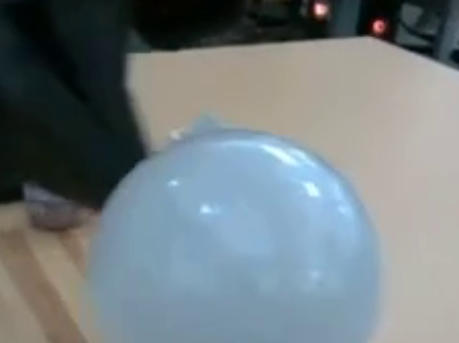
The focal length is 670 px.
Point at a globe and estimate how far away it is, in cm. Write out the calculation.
Location: (235, 262)
Edge pixels: (88, 297), (374, 230)
Apparent span = sqrt((374 - 88)^2 + (297 - 230)^2) = 294 px
Real span: about 6.1 cm
Distance = focal length * real span / apparent span = 670 * 6.1 / 294 = 13.9 cm
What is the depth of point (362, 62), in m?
1.22
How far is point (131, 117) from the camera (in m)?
0.15
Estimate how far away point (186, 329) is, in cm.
13.1
